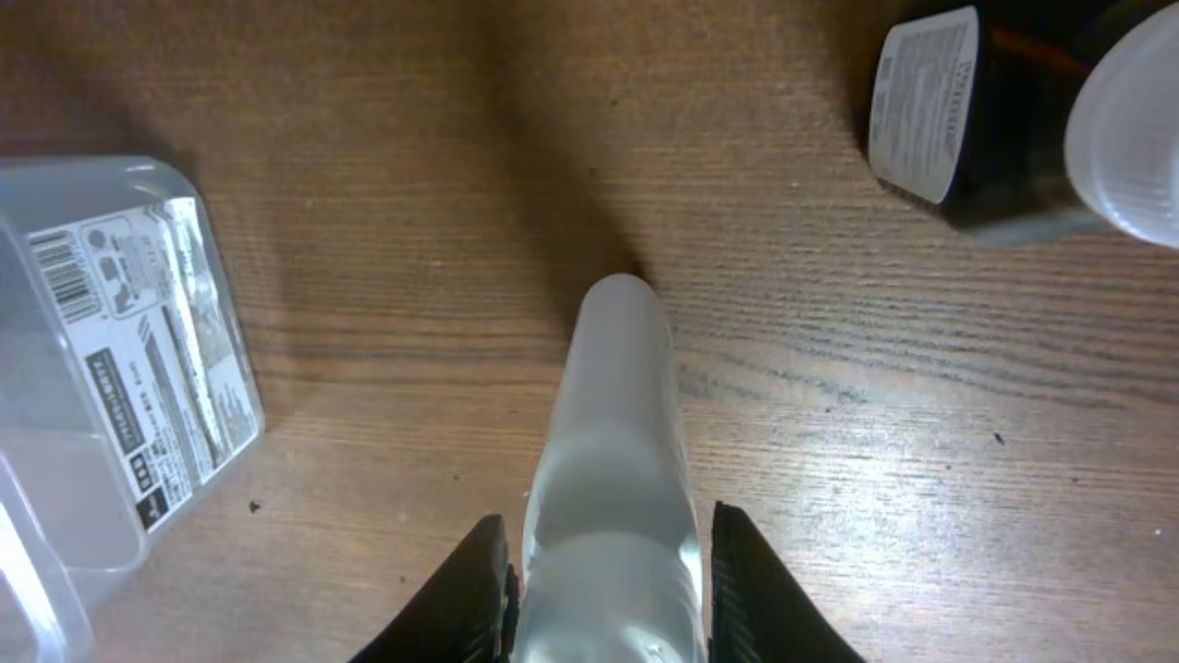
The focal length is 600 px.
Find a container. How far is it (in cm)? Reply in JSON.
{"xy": [129, 393], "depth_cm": 16.7}
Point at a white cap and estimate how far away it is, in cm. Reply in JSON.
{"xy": [1124, 120], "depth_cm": 7.1}
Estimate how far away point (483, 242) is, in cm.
19.6
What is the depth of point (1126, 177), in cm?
7.1
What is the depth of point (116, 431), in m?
0.163
